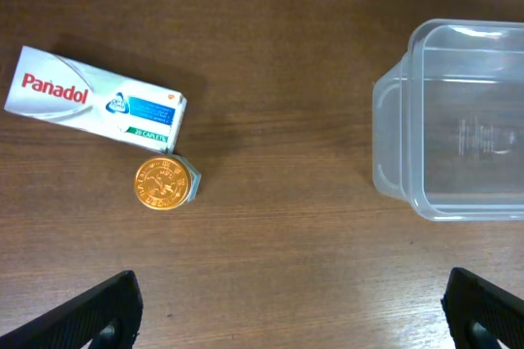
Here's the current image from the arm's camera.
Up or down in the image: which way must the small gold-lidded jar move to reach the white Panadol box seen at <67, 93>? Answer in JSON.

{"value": "up"}

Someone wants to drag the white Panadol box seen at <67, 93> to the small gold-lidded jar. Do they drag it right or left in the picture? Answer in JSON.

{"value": "right"}

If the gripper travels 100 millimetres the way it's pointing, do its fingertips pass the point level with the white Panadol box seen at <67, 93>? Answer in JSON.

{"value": false}

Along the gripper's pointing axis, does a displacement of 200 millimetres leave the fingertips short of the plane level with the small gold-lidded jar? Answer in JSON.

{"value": false}

